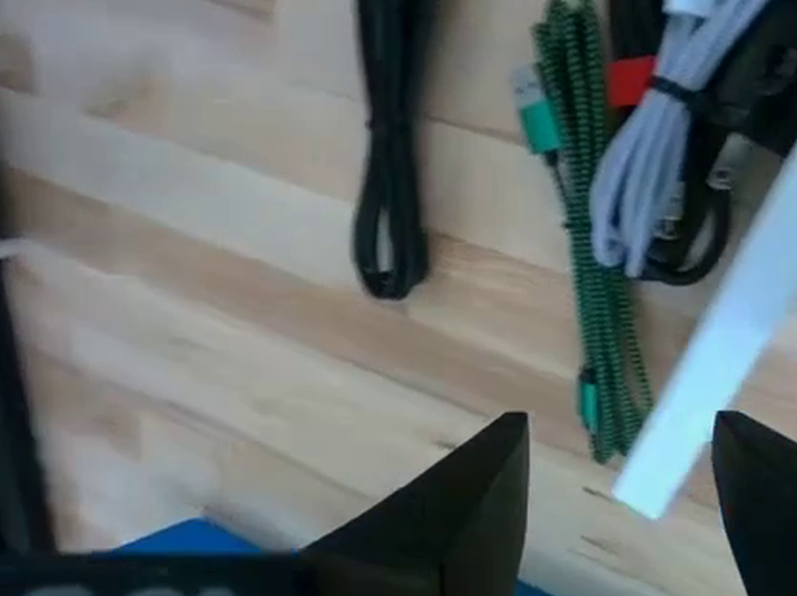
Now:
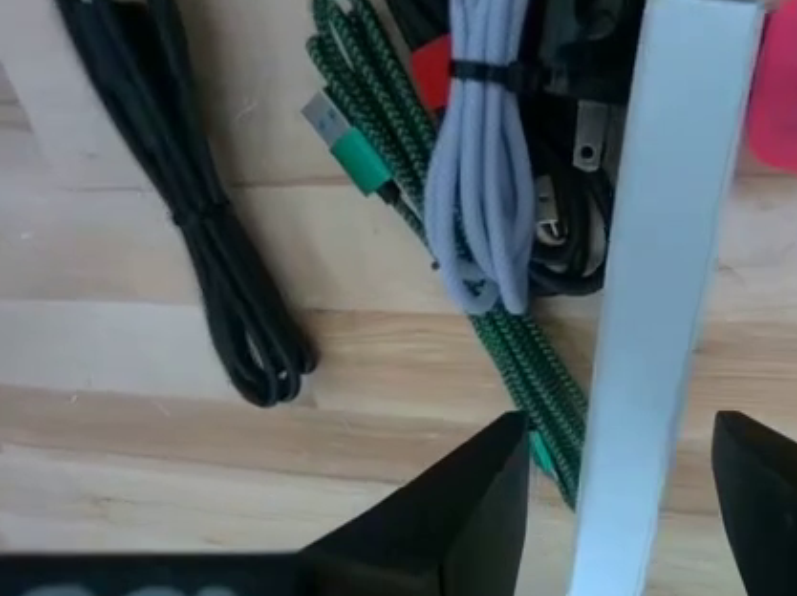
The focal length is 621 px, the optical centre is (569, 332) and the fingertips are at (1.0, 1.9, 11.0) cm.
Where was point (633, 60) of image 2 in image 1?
out of view
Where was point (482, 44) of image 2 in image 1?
[682, 71]
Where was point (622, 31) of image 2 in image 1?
[784, 94]
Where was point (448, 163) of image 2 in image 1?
[628, 148]
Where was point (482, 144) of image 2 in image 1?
[656, 142]
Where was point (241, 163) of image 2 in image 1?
[433, 100]
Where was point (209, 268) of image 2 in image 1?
[378, 172]
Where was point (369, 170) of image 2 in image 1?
[544, 136]
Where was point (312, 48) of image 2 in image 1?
[536, 32]
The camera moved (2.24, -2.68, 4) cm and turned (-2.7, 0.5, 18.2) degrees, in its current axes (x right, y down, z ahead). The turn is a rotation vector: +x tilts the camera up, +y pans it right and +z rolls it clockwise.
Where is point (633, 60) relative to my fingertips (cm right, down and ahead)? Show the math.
In image 1: out of view, so can't triangulate
Depth by eye ≈ 12.8 cm
Right of the camera = (x − centre x) × depth ÷ focal length = (633 − 569) × 12.8 ÷ 621 = 1.3 cm
Down from the camera = (y − centre y) × depth ÷ focal length = (60 − 332) × 12.8 ÷ 621 = -5.6 cm
From the fingertips = (right, down, depth) − fingertips = (1.3, -5.6, 12.8) − (1.0, 1.9, 11.0) = (0.3, -7.5, 1.8) cm
Between the fingers? no
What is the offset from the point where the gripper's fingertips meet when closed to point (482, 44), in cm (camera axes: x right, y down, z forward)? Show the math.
In image 1: (682, 71)
Lens distortion: small
Without the rotation = (682, 71) rotated by (2.7, -0.5, -18.2) degrees = (585, 14)
Shift in x = 585 − 482 = 103 px
Pixels from centre = 585 − 569 = 16 px
Depth = (focal length × move right − pixels from centre × move ahead) ÷ shift = (621 × 2.24 − 16 × 4) ÷ 103 = (1391.04 − 64) ÷ 103 = 1327.04 ÷ 103 = 12.9 cm
Right of the camera = (x − centre x) × depth ÷ focal length = (482 − 569) × 12.9 ÷ 621 = -1.8 cm
Down from the camera = (y − centre y) × depth ÷ focal length = (44 − 332) × 12.9 ÷ 621 = -6.0 cm
From the fingertips = (right, down, depth) − fingertips = (-1.8, -6.0, 12.9) − (1.0, 1.9, 11.0) = (-2.8, -7.9, 1.9) cm
Between the fingers? no
